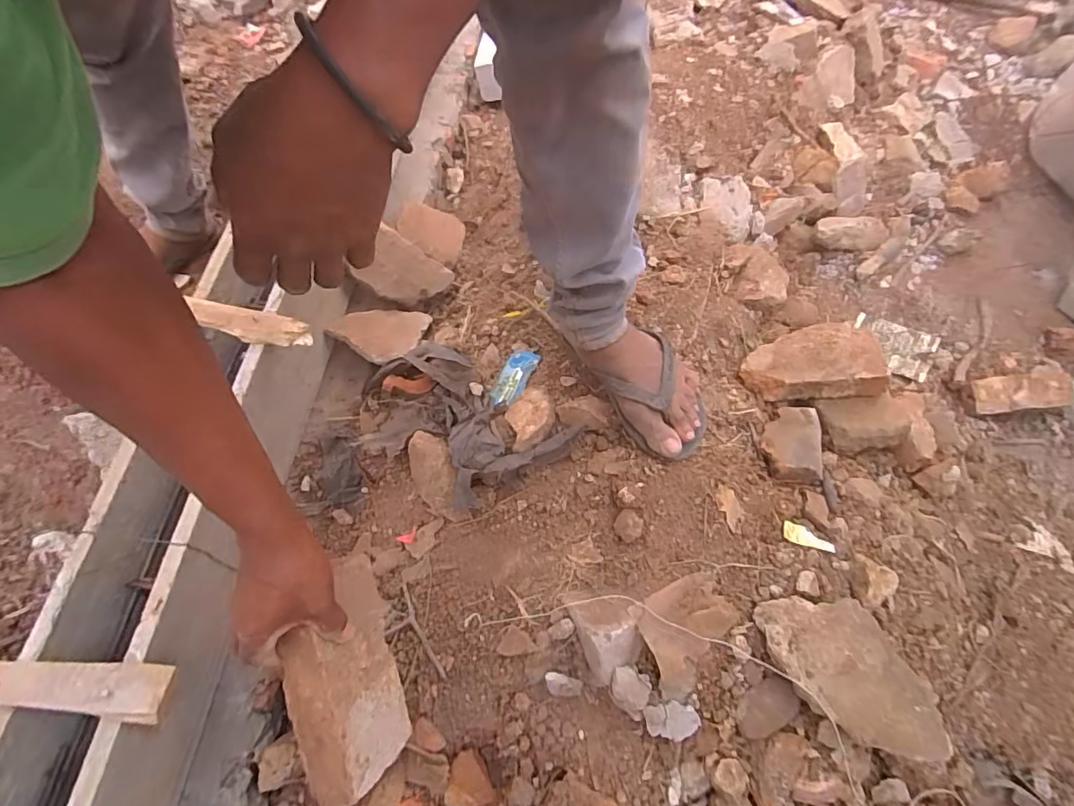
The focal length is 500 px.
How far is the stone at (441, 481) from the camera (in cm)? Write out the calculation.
Edge pixels: (421, 430), (449, 519)
True size: about 12.1 cm
Apparent size = sqrt((449 - 421)^2 + (519 - 430)^2) = 93 px
Distance from the camera = focal length * true size / apparent size = 500 * 12.1 / 93 = 65.1 cm
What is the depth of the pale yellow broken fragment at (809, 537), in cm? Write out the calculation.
Edge pixels: (782, 529), (835, 548)
True size: about 6.2 cm
Apparent size = sqrt((835 - 782)^2 + (548 - 529)^2) = 56 px
Distance from the camera = focal length * true size / apparent size = 500 * 6.2 / 56 = 55.4 cm
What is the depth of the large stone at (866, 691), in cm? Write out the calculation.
Edge pixels: (788, 597), (931, 763)
True size: about 20.9 cm
Apparent size = sqrt((931 - 788)^2 + (763 - 597)^2) = 219 px
Distance from the camera = focal length * true size / apparent size = 500 * 20.9 / 219 = 47.7 cm
